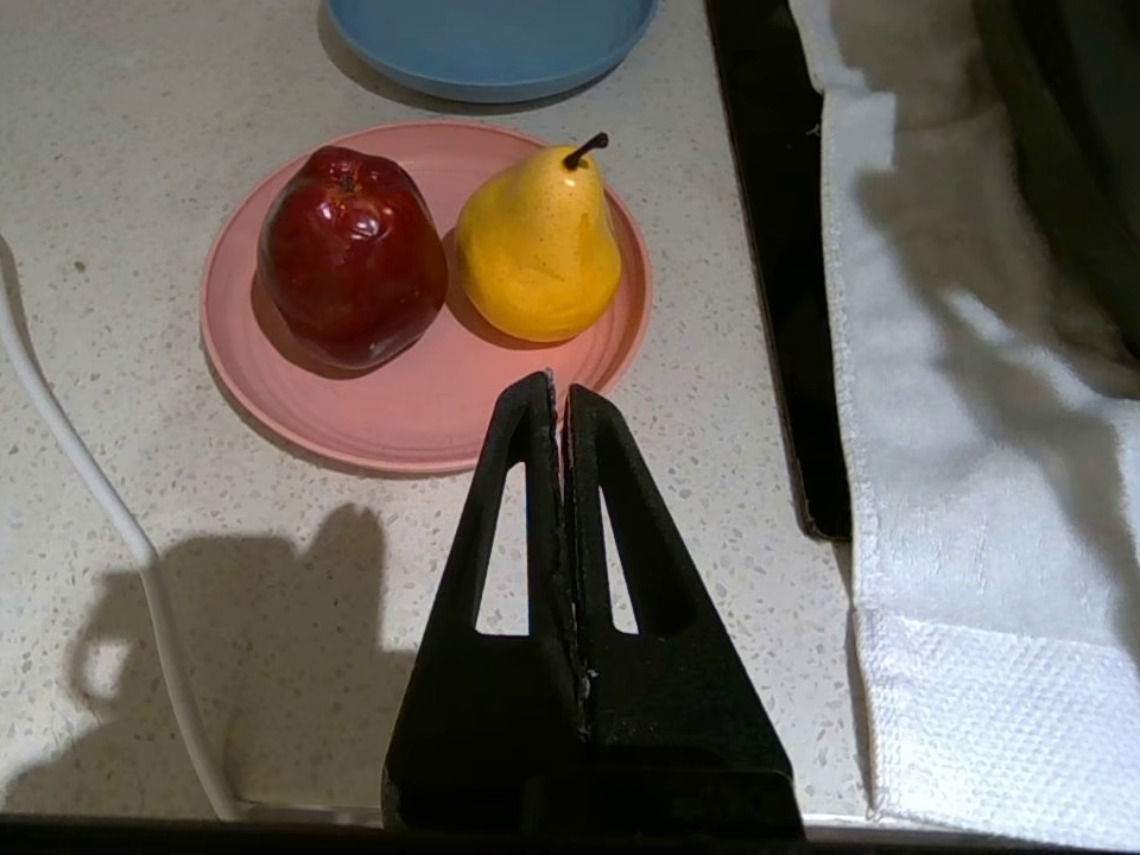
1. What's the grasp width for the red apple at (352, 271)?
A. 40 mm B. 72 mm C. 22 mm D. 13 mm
B.
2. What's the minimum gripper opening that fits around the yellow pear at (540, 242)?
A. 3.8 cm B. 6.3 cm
B.
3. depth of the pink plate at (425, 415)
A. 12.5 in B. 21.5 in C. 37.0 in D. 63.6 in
A.
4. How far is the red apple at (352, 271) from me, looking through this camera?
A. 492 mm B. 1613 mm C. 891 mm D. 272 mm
D.
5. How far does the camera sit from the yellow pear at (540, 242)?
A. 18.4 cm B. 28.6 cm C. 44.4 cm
B.
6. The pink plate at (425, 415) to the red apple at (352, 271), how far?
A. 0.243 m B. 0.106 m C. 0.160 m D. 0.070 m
D.
